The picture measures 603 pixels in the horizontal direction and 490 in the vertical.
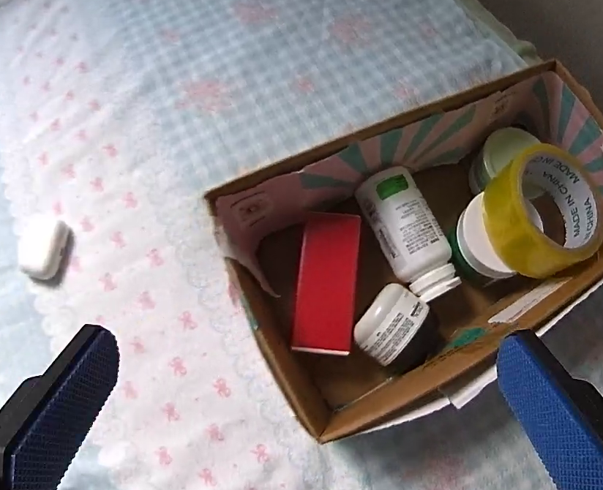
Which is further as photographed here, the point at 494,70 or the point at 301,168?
the point at 494,70

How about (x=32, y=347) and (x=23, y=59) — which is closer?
(x=32, y=347)

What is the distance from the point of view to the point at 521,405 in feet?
0.32

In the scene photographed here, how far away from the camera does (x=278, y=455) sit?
32.7cm

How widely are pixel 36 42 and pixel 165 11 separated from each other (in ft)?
0.57

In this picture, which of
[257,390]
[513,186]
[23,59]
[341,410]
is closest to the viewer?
[513,186]

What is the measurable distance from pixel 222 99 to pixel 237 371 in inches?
10.00

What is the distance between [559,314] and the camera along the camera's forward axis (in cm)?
26.1

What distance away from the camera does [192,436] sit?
1.090 feet

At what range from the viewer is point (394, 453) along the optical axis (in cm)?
32.2

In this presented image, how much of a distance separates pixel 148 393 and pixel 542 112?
427mm

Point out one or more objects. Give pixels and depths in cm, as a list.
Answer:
- small white case (45, 249): 36.0 cm
- bed (178, 62): 43.6 cm

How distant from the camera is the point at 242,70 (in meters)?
0.43

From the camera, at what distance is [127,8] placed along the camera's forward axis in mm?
464

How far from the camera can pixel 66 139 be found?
40.8cm

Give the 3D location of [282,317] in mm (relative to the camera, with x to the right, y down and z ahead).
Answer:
(-15, 57, 351)

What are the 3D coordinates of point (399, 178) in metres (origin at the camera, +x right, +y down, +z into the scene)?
(0.077, -0.051, 0.346)

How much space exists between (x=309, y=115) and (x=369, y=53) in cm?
10.3
